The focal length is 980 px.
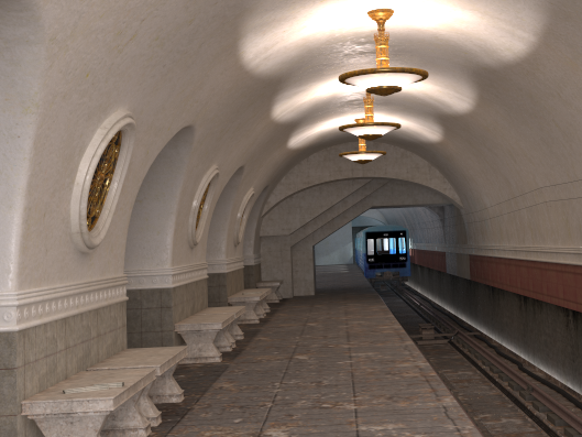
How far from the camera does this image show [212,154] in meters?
13.6

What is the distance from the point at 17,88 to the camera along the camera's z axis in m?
6.23

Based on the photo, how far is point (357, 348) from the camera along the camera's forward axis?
44.1 feet

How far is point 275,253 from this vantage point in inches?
1055

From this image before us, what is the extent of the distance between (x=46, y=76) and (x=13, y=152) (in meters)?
0.61

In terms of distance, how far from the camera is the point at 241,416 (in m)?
8.61

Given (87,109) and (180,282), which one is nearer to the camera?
(87,109)

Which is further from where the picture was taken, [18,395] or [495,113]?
[495,113]

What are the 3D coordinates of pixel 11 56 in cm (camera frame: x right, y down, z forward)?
(-169, -98, 602)

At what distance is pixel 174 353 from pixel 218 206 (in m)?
9.41

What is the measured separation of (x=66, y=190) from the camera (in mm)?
7568

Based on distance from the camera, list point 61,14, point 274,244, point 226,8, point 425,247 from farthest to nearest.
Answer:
1. point 425,247
2. point 274,244
3. point 226,8
4. point 61,14

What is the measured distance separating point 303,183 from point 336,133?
296 cm

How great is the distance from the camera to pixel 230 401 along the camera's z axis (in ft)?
31.1

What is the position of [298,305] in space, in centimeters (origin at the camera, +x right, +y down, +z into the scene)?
(20, 204, 2333)

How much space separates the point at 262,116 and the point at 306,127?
4.49 m

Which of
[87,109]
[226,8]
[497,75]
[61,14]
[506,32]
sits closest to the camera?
[61,14]

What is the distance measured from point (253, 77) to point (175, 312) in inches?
127

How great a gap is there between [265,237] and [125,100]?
61.4 ft

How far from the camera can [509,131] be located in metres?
15.0

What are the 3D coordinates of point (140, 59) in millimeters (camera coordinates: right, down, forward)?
(-1200, -1269, 7855)

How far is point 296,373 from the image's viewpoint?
441 inches

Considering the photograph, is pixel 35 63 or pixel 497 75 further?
pixel 497 75
